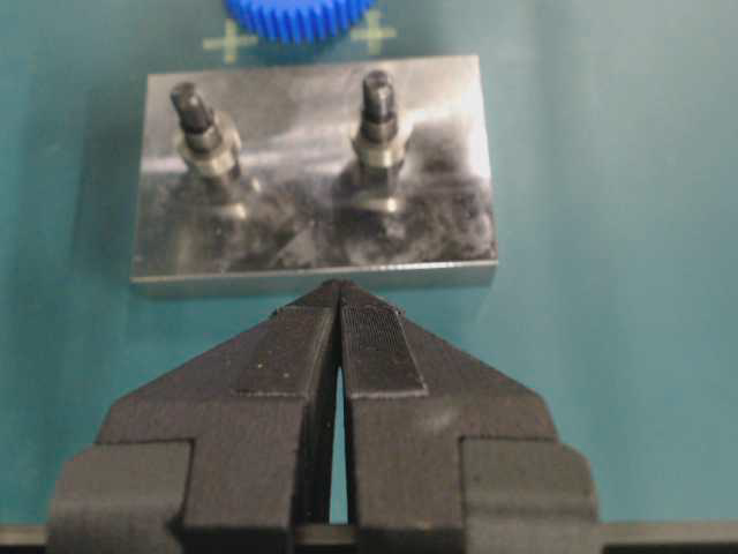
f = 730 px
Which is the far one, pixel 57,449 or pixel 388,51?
pixel 388,51
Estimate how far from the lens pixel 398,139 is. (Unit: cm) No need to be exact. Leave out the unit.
29
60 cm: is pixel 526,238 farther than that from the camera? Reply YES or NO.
NO
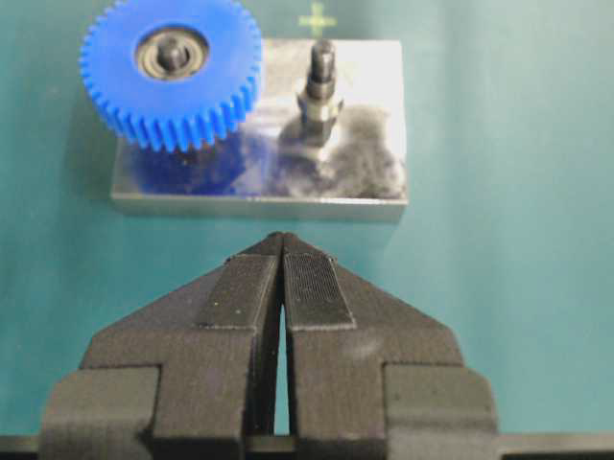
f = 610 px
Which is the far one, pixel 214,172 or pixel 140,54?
pixel 214,172
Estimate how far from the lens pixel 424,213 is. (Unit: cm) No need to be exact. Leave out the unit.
33
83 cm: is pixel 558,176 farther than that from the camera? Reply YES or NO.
NO
